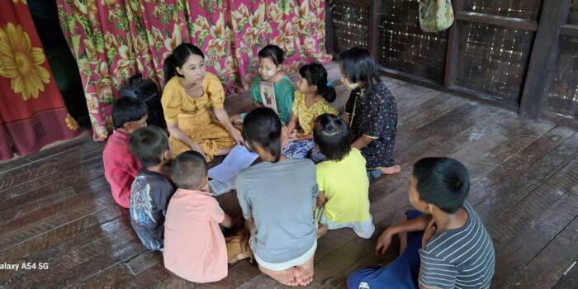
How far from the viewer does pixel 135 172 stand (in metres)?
2.06

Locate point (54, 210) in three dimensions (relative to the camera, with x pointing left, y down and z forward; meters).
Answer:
(1.29, 0.37, 2.23)

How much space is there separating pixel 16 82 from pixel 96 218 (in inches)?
46.3

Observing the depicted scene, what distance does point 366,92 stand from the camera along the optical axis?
210 centimetres

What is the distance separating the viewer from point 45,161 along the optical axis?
8.88 feet

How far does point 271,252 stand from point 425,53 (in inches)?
95.3

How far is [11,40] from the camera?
8.24 feet

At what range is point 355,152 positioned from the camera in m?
1.79

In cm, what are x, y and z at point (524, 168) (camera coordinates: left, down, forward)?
(-134, 14, 229)

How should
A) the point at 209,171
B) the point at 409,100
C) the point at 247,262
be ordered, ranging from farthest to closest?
1. the point at 409,100
2. the point at 209,171
3. the point at 247,262

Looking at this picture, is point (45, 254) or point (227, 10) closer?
point (45, 254)

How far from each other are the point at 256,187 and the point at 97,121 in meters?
1.92

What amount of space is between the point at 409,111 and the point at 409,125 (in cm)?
24

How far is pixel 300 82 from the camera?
2.50 m

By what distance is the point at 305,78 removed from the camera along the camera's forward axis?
2449 mm

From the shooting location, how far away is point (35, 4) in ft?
9.23

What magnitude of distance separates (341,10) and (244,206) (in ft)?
9.43

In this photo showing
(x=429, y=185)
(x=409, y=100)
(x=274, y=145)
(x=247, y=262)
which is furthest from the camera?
(x=409, y=100)

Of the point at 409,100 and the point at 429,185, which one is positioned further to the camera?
the point at 409,100

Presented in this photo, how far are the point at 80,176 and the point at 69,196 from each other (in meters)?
0.22

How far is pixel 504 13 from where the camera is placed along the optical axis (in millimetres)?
2736

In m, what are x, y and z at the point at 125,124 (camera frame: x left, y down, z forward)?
(0.82, -0.10, 2.01)

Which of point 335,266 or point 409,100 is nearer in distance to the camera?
point 335,266
